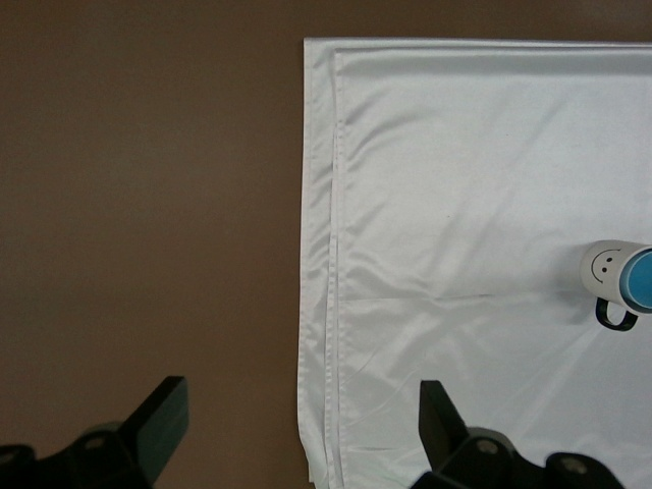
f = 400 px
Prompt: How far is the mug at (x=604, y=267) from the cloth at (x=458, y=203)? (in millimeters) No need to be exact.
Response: 211 millimetres

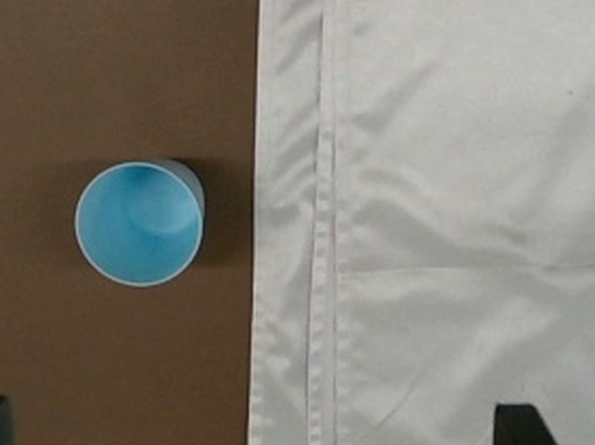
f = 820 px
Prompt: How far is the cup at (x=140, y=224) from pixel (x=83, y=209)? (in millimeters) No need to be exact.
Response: 76 millimetres

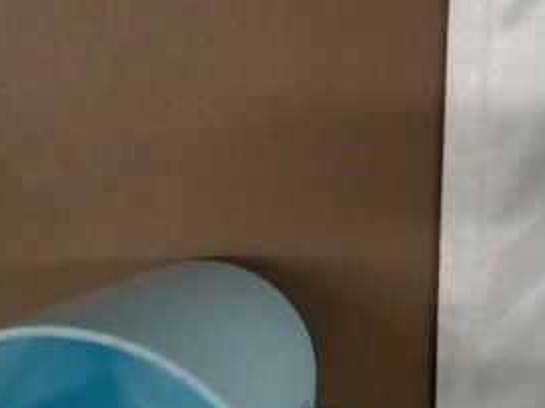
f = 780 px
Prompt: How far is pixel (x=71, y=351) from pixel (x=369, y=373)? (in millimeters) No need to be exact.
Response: 77 millimetres

